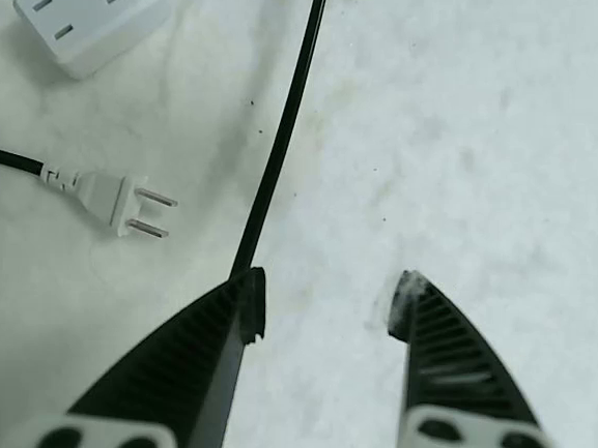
the white two-prong plug at (121, 205) camera range = 0.18 m.
range to the spot at (25, 29) = 0.18 m.
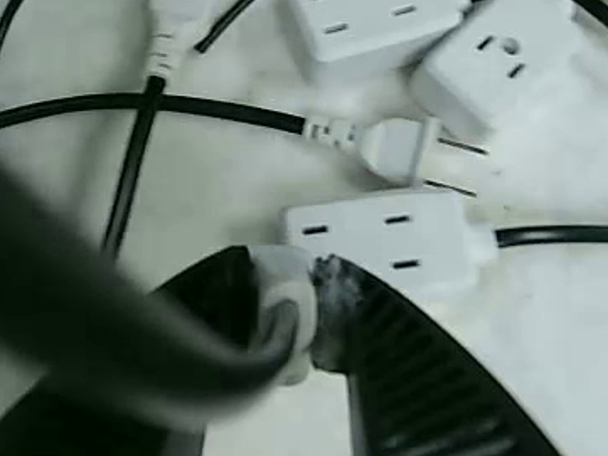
the socket block at (381, 239) camera range = 0.22 m.
range to the held plug at (282, 328) = 0.12 m.
